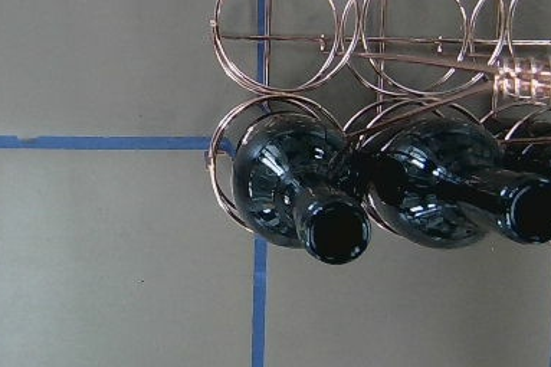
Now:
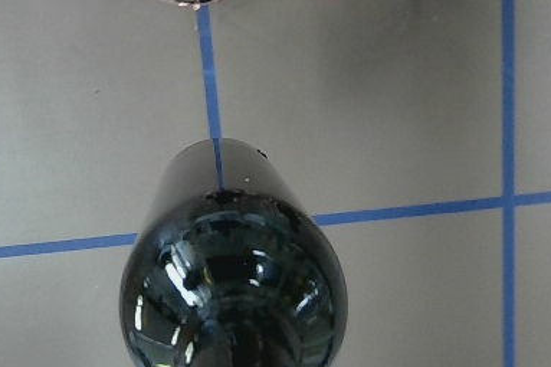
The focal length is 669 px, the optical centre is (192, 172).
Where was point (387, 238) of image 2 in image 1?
out of view
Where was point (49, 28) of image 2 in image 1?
[103, 212]
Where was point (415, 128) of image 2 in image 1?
[462, 356]
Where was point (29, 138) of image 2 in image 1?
[64, 321]
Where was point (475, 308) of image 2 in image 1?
out of view
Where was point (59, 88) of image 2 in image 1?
[103, 273]
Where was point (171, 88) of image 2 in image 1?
[219, 287]
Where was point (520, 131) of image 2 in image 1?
out of view
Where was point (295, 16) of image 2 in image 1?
hidden
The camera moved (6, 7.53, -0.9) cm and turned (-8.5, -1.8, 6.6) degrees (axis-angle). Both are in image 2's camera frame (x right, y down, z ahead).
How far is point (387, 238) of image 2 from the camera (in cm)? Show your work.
Same point in image 1: out of view, so can't triangulate
Depth ≈ 56.3 cm
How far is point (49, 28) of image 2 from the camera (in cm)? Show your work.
Same point in image 1: (103, 212)
Lens distortion: small
With the camera's turn undone = (103, 212) rotated by (8.5, 1.8, -6.6) degrees = (124, 122)
Shift in y = 122 - 28 = 94 px
Pixels from centre = 122 - 172 = -50 px
Depth = (focal length × move down - pixels from centre × move ahead) / shift = (669 × 7.53 - (-50) × (-0.9)) / 94 = (5037.57 - 45) / 94 = 4992.57 / 94 = 53.1 cm
